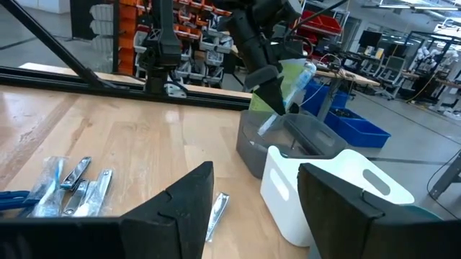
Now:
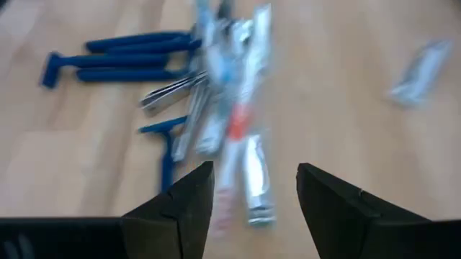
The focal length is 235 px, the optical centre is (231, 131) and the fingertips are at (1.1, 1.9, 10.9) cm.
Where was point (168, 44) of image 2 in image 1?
[2, 204]
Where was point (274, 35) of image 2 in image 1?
[112, 192]
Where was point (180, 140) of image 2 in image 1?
out of view
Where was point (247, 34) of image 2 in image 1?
[86, 191]
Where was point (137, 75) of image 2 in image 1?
out of view
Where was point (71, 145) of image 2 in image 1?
out of view
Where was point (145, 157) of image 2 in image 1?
out of view
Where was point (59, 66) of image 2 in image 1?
out of view
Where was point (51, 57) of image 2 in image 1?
out of view
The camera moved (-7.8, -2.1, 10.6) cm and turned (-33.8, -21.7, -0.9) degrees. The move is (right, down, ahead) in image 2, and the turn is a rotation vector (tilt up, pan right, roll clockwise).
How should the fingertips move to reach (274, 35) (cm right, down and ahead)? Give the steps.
Match in image 1: (112, 192)
Lens distortion: small
Without the rotation = (112, 192) rotated by (33.8, 21.7, 0.9) degrees = (210, 47)
Shift in x = 210 - 274 = -64 px
Pixels from centre = 210 - 231 = -21 px
Depth = (focal length * move right - pixels from centre * move ahead) / shift = (235 * (-7.8) - (-21) * 10.6) / (-64) = (-1833 - (-222.6)) / (-64) = -1610.4 / (-64) = 25.2 cm
Right of the camera = (x - centre x) * depth / focal length = (274 - 231) * 25.2 / 235 = 4.6 cm
Down from the camera = (y - centre y) * depth / focal length = (35 - 131) * 25.2 / 235 = -10.3 cm
Offset = (right, down, depth) - fingertips = (4.6, -10.3, 25.2) - (1.1, 1.9, 10.9) = (3.5, -12.2, 14.3) cm
Between the fingers? no
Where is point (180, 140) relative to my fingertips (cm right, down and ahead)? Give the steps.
Match in image 1: out of view, so can't triangulate
Depth ≈ 19.0 cm
Right of the camera = (x - centre x) * depth / focal length = (180 - 231) * 19.0 / 235 = -4.1 cm
Down from the camera = (y - centre y) * depth / focal length = (140 - 131) * 19.0 / 235 = 0.7 cm
Offset = (right, down, depth) - fingertips = (-4.1, 0.7, 19.0) - (1.1, 1.9, 10.9) = (-5.2, -1.2, 8.1) cm
Between the fingers? no
